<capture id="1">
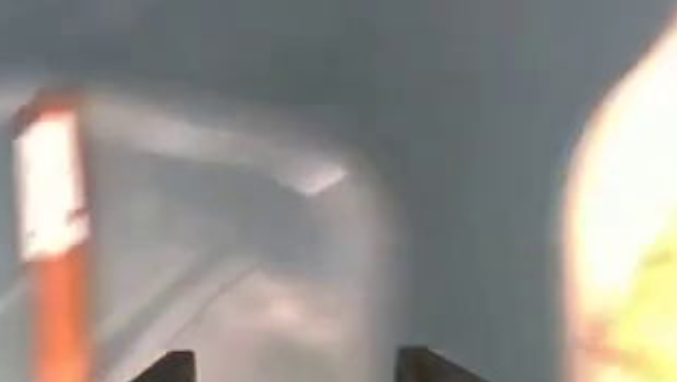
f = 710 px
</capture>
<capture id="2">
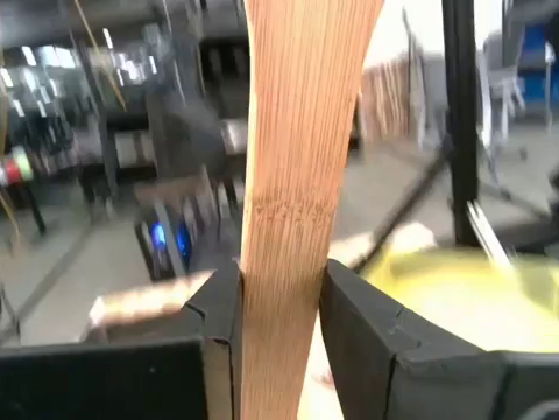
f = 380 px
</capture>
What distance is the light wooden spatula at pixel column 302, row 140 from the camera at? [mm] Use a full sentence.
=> The depth of the light wooden spatula at pixel column 302, row 140 is 92mm.
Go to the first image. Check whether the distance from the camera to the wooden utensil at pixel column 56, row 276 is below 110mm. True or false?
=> False
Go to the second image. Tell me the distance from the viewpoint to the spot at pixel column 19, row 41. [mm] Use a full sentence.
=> Relative to the camera, the spot at pixel column 19, row 41 sits at a depth of 3892mm.
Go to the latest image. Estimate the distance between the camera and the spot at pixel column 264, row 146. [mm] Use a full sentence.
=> The spot at pixel column 264, row 146 has a depth from the camera of 91mm.
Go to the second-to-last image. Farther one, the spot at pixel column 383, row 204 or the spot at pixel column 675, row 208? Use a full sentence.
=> Between the spot at pixel column 675, row 208 and the spot at pixel column 383, row 204, the one that lies farther from the camera is the spot at pixel column 675, row 208.
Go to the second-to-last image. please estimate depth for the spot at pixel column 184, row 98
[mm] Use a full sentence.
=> Along the camera's viewing axis, the spot at pixel column 184, row 98 is 207mm out.
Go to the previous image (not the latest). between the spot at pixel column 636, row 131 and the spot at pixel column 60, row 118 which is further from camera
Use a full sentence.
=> Checking the spot at pixel column 636, row 131 against the spot at pixel column 60, row 118, the farther from the camera turns out to be the spot at pixel column 636, row 131.
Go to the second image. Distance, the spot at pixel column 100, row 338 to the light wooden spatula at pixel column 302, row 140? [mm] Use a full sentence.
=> The estimated distance from the light wooden spatula at pixel column 302, row 140 to the spot at pixel column 100, row 338 is 728mm.
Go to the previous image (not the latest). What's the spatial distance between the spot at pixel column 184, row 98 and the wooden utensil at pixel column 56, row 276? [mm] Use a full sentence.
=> The actual distance between the spot at pixel column 184, row 98 and the wooden utensil at pixel column 56, row 276 is close to 63mm.
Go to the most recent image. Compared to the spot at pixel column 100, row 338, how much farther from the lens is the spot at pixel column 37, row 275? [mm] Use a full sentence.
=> Seen from the camera, the spot at pixel column 37, row 275 lies further off than the spot at pixel column 100, row 338 by about 2410mm.
